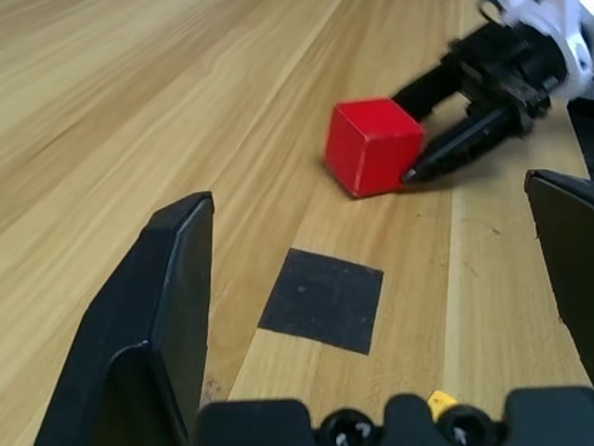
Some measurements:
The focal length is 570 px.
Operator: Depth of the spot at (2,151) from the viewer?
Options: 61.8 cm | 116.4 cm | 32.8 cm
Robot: 32.8 cm
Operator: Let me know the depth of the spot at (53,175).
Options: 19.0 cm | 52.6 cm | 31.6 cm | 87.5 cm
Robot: 31.6 cm
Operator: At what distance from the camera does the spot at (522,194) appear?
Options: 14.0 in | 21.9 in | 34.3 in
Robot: 14.0 in
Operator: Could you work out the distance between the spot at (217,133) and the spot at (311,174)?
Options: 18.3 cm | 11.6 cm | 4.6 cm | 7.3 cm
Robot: 7.3 cm
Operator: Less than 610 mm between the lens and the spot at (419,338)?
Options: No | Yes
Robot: Yes
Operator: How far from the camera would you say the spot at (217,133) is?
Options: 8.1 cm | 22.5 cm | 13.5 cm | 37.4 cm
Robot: 37.4 cm
